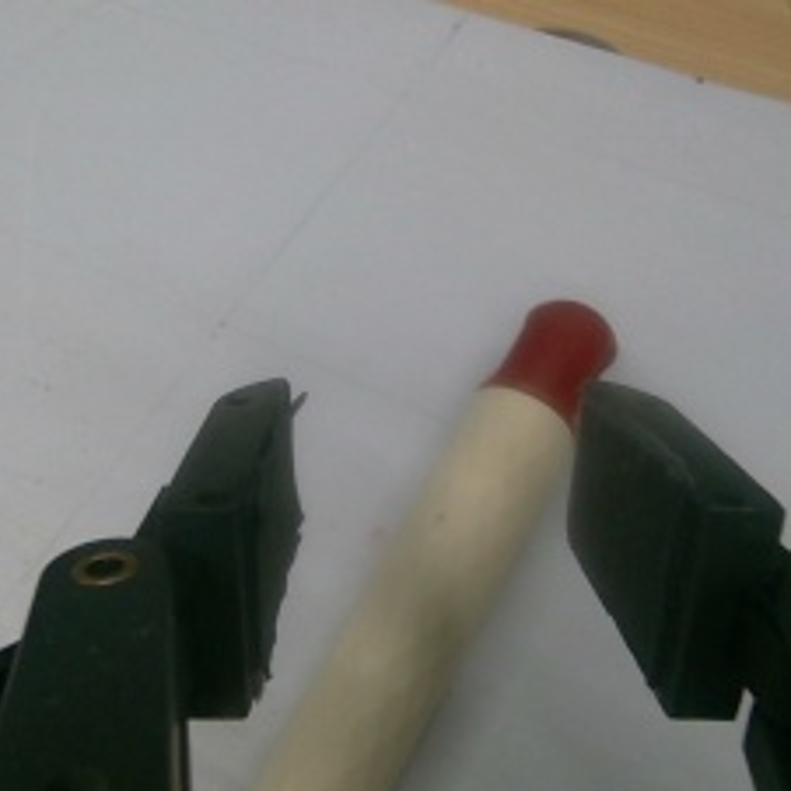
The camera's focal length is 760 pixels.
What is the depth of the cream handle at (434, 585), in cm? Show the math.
Physical size: about 2.1 cm
Opposite edges: (383, 557), (487, 615)
Size in the image = sqrt((487 - 383)^2 + (615 - 557)^2) = 119 px
Depth = focal length * physical size / size in the image = 760 * 2.1 / 119 = 13.4 cm
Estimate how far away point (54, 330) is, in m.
0.19
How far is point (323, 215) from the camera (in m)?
0.21
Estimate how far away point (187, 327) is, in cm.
19.2
